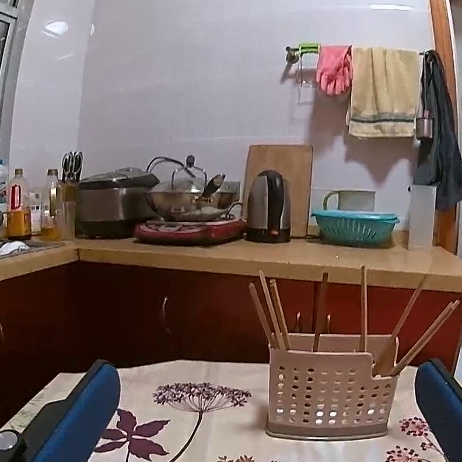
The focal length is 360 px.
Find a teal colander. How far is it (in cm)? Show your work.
Location: (342, 227)
Endpoints: (318, 226), (392, 231)
Size in pixels = √((392 - 318)² + (231 - 226)²) = 74 px
Physical size ≈ 23.7 cm
Distance from the camera = focal length · physical size / size in pixels = 360 · 23.7 / 74 = 115.3 cm
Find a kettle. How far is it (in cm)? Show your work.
Location: (267, 203)
Endpoints: (247, 206), (290, 206)
Size in pixels = 290 - 247 = 43 px
Physical size ≈ 13.9 cm
Distance from the camera = focal length · physical size / size in pixels = 360 · 13.9 / 43 = 116.4 cm
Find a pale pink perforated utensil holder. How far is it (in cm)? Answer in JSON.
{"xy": [325, 393], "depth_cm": 46.2}
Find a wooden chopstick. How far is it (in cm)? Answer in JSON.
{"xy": [445, 314], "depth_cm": 39.8}
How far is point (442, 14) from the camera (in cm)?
107.6
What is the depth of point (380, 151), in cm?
126.9
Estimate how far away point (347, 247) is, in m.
1.101
